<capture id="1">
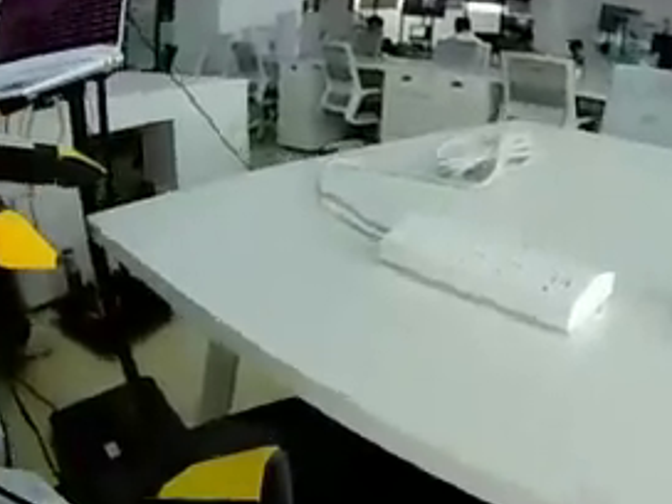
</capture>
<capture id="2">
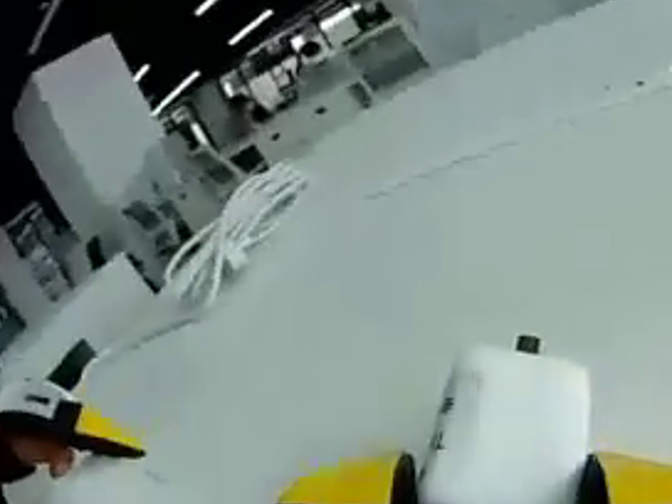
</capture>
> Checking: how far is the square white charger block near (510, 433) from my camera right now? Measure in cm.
around 10cm
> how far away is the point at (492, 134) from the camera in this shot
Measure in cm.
around 41cm
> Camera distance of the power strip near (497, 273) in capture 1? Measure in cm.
around 42cm
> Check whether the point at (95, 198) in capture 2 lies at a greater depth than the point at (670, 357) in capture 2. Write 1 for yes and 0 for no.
1
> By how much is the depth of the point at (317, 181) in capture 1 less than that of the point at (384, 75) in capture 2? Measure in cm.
156cm
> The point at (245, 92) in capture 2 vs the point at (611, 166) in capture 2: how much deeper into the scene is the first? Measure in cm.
around 466cm
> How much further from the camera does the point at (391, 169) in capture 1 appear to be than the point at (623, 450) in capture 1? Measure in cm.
around 57cm
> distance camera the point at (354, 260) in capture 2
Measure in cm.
around 36cm
